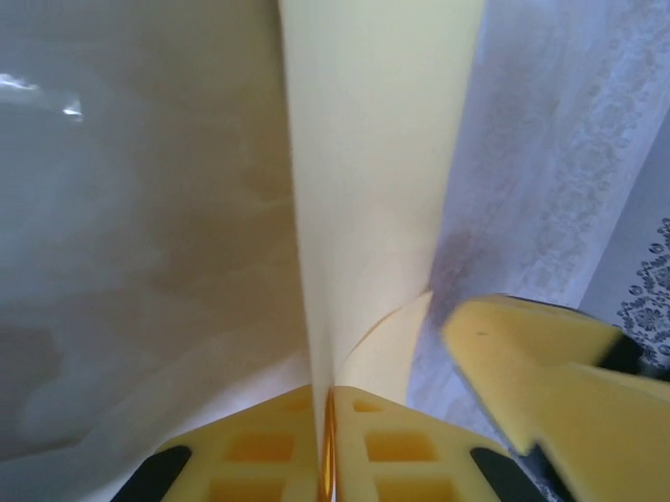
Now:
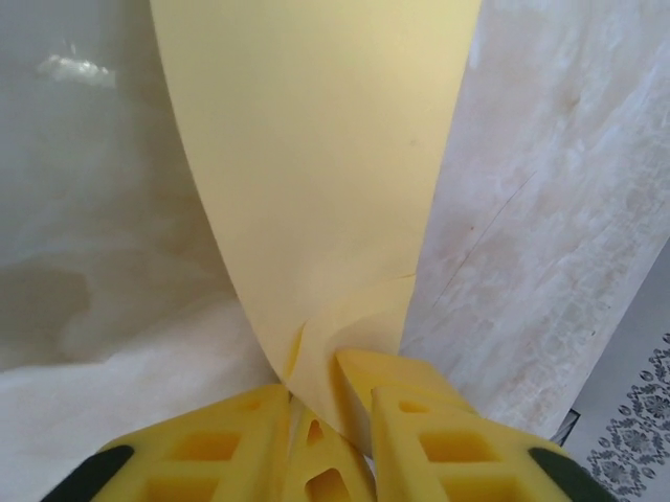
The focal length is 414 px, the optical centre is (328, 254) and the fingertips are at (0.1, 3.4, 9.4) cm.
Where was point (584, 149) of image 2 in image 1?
[560, 150]
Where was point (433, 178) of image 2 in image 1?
[444, 186]
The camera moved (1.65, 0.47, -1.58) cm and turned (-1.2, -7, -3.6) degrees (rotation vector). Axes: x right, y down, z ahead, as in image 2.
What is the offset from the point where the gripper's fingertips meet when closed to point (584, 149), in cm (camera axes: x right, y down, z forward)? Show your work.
In image 1: (560, 150)
Lens distortion: small
Without the rotation = (560, 150) rotated by (1.2, 7, 3.6) degrees = (640, 149)
Shift in x = 640 - 584 = 56 px
Pixels from centre = 640 - 328 = 312 px
Depth = (focal length × move right - pixels from centre × move ahead) / shift = (414 × 1.65 - 312 × (-1.58)) / 56 = (683.1 - (-492.96)) / 56 = 1176.06 / 56 = 21.0 cm
Right of the camera ≈ 13.2 cm
Down from the camera ≈ -5.5 cm
Offset = (right, down, depth) - fingertips = (13.2, -5.5, 21.0) - (0.1, 3.4, 9.4) = (13.1, -8.9, 11.6) cm
If I closed now, would that point be between the fingertips? no
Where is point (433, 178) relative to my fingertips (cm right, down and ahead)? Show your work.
In image 1: (444, 186)
Lens distortion: small
Without the rotation = (444, 186) rotated by (1.2, 7, 3.6) degrees = (506, 183)
Shift in x = 506 - 433 = 73 px
Pixels from centre = 506 - 328 = 178 px
Depth = (focal length × move right - pixels from centre × move ahead) / shift = (414 × 1.65 - 178 × (-1.58)) / 73 = (683.1 - (-281.24)) / 73 = 964.34 / 73 = 13.2 cm
Right of the camera = (x - centre x) × depth / focal length = (433 - 328) × 13.2 / 414 = 3.3 cm
Down from the camera = (y - centre y) × depth / focal length = (178 - 254) × 13.2 / 414 = -2.4 cm
Offset = (right, down, depth) - fingertips = (3.3, -2.4, 13.2) - (0.1, 3.4, 9.4) = (3.2, -5.8, 3.8) cm
If I closed now, would that point be between the fingertips? no
